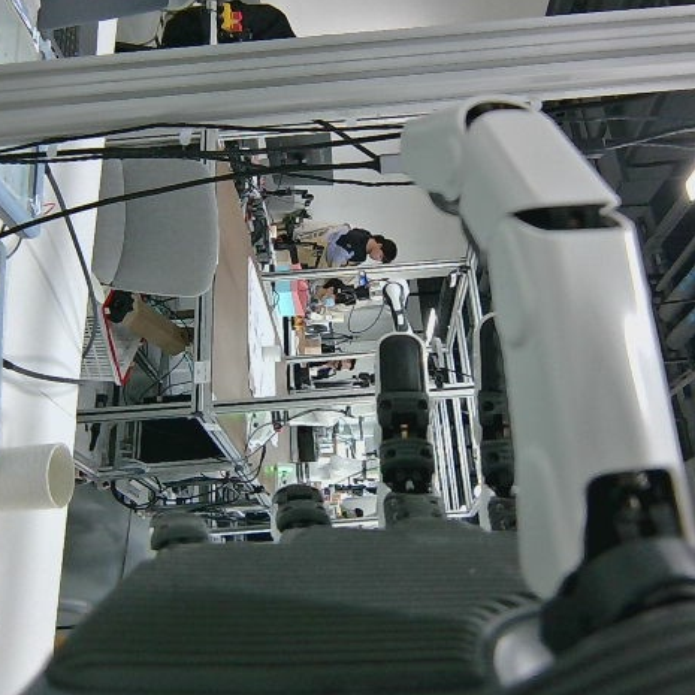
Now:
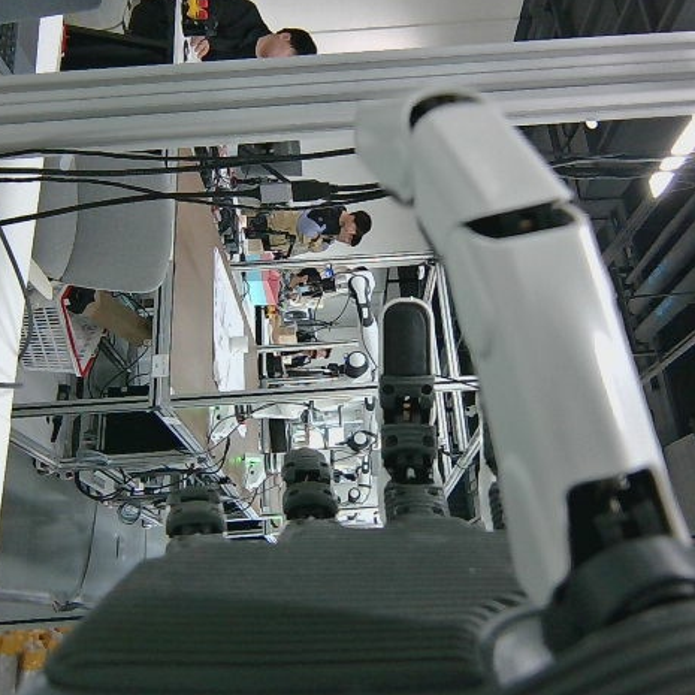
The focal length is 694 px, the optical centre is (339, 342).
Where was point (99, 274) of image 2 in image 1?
[147, 278]
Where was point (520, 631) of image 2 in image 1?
on the gripper
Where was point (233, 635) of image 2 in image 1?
on the gripper
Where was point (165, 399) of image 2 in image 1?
[207, 405]
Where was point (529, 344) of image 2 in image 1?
moved
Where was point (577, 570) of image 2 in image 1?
on the gripper
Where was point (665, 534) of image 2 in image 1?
on the gripper
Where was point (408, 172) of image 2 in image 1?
moved
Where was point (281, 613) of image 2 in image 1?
on the gripper
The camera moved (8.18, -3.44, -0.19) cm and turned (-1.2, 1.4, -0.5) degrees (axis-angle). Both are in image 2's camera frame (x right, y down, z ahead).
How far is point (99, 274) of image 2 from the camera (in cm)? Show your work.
Match in image 1: (147, 278)
Lens distortion: small
With the camera's turn undone = (147, 278) rotated by (1.2, -1.4, 0.5) degrees = (129, 261)
Parallax in x = 129 - 99 = 30 px
Pixels from centre = 129 - 339 = -210 px
Depth = (focal length * move right - pixels from centre * move ahead) / parallax = (694 * 8.18 - (-210) * (-0.19)) / 30 = (5676.92 - 39.9) / 30 = 5637.02 / 30 = 187.9 cm
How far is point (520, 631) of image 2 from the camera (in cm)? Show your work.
Match in image 1: it moves with the camera, so can't triangulate
Depth: about 10.4 cm
